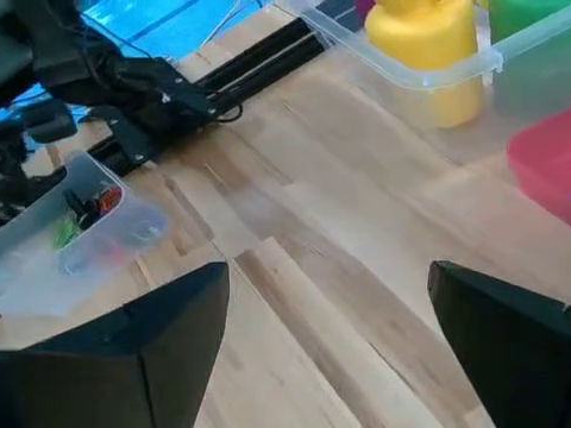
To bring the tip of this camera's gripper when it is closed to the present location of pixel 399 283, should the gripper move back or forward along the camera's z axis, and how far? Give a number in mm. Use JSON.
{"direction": "forward", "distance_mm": 210}

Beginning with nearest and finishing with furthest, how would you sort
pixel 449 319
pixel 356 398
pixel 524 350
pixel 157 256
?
pixel 524 350 → pixel 449 319 → pixel 356 398 → pixel 157 256

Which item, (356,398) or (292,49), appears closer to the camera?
(356,398)

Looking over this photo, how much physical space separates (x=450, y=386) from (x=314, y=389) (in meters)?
0.101

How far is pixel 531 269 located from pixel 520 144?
9.4 cm

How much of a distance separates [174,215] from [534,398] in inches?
16.45

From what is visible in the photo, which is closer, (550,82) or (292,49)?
(550,82)

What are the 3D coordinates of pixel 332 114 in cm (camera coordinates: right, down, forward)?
(5.1, -10.8, 42.7)

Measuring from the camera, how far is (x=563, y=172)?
300 mm

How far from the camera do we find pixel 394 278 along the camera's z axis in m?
0.322

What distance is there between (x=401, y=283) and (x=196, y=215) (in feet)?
0.762

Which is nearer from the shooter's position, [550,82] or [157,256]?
[550,82]

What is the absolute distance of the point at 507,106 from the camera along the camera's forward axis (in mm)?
330

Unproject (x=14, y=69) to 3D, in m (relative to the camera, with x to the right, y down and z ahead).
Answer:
(-0.208, -0.111, 0.300)

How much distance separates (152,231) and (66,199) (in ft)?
0.388

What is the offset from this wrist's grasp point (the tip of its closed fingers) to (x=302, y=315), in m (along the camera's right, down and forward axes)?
(0.003, 0.069, 0.231)

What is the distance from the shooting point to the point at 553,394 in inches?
2.52

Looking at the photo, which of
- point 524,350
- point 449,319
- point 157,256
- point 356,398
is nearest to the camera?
point 524,350

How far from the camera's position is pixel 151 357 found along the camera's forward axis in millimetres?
63

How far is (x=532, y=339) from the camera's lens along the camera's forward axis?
6.8 cm

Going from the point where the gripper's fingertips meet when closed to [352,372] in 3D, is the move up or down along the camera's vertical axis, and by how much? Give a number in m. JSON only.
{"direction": "down", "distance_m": 0.104}

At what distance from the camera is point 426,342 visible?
0.954 ft

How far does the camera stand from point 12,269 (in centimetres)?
45.4

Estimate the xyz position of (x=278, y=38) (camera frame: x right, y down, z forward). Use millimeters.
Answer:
(-8, -224, 500)

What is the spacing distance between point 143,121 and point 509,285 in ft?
1.423

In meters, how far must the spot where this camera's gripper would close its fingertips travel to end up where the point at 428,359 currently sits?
0.218

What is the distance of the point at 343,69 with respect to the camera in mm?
453
